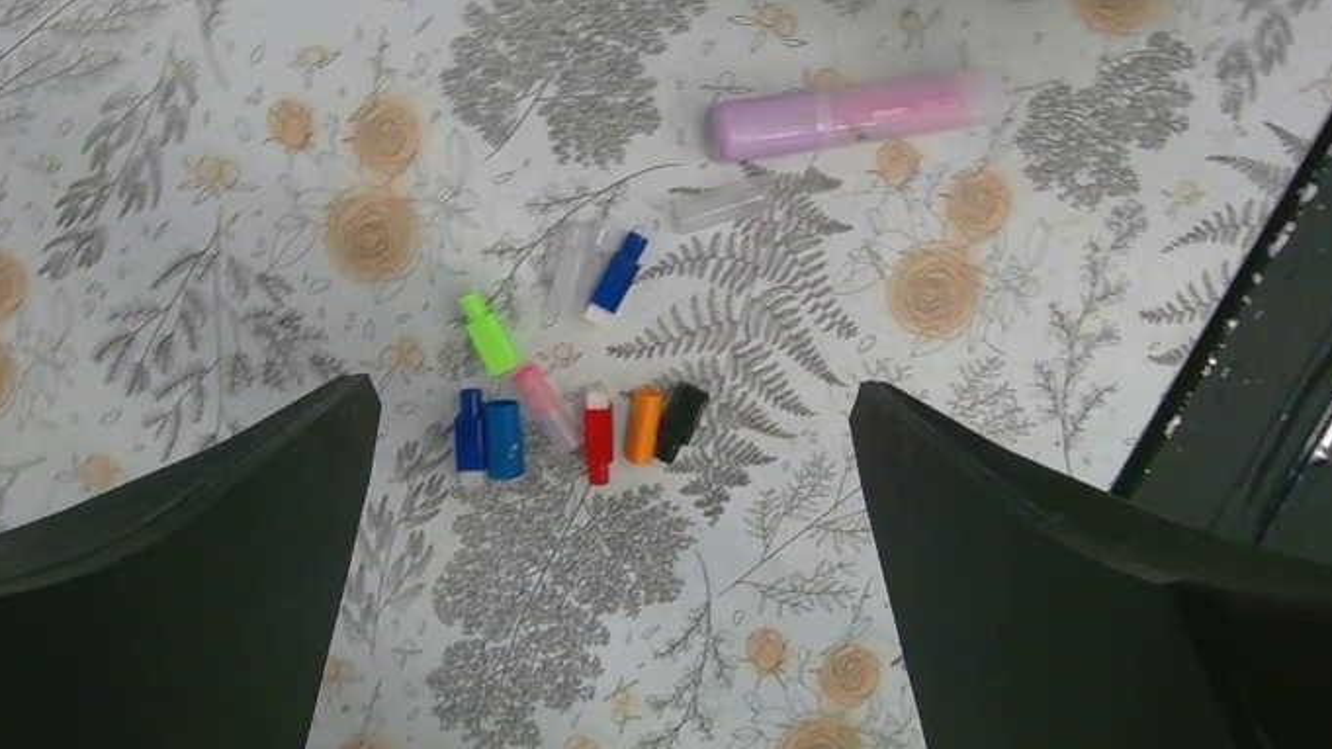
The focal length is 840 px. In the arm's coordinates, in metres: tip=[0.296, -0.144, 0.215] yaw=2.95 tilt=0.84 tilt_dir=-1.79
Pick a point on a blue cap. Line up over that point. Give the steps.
Blue cap: pixel (501, 415)
Going straight down, the gripper lands at: (612, 317)
Offset right in the image ≈ -0.046 m
Offset up in the image ≈ -0.041 m
Image right, in the arm's axes = (cos(yaw), sin(yaw)) = (cos(2.95), sin(2.95)) = (-0.982, 0.190)
Image up, in the arm's axes = (-sin(yaw), cos(yaw)) = (-0.190, -0.982)
Move = offset right × image right + offset up × image up = -0.046 × (-0.982, 0.190) + (-0.041) × (-0.190, -0.982) = (0.053, 0.032) m
Goal = tip + move = (0.296, -0.144) + (0.053, 0.032) = (0.349, -0.112) m
Length of the move = √(0.053² + 0.032²) = 0.062 m
Already lined up (within 0.02 m)? 0.062 ≥ 0.02, so no
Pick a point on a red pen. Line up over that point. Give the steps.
Red pen: pixel (599, 407)
Going straight down, the gripper lands at: (612, 317)
Offset right in the image ≈ -0.006 m
Offset up in the image ≈ -0.038 m
Image right, in the arm's axes = (cos(yaw), sin(yaw)) = (cos(2.95), sin(2.95)) = (-0.982, 0.190)
Image up, in the arm's axes = (-sin(yaw), cos(yaw)) = (-0.190, -0.982)
Move = offset right × image right + offset up × image up = -0.006 × (-0.982, 0.190) + (-0.038) × (-0.190, -0.982) = (0.013, 0.036) m
Goal = tip + move = (0.296, -0.144) + (0.013, 0.036) = (0.309, -0.108) m
Length of the move = √(0.013² + 0.036²) = 0.038 m
Already lined up (within 0.02 m)? 0.038 ≥ 0.02, so no
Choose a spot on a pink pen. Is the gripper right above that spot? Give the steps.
Pink pen: pixel (783, 124)
Going straight down, the gripper lands at: (612, 317)
Offset right in the image ≈ 0.067 m
Offset up in the image ≈ 0.077 m
Image right, in the arm's axes = (cos(yaw), sin(yaw)) = (cos(2.95), sin(2.95)) = (-0.982, 0.190)
Image up, in the arm's axes = (-sin(yaw), cos(yaw)) = (-0.190, -0.982)
Move = offset right × image right + offset up × image up = 0.067 × (-0.982, 0.190) + 0.077 × (-0.190, -0.982) = (-0.080, -0.063) m
Goal = tip + move = (0.296, -0.144) + (-0.080, -0.063) = (0.216, -0.207) m
Length of the move = √((-0.080)² + (-0.063)²) = 0.102 m
Lined up (within 0.02 m)? 0.102 ≥ 0.02, so no
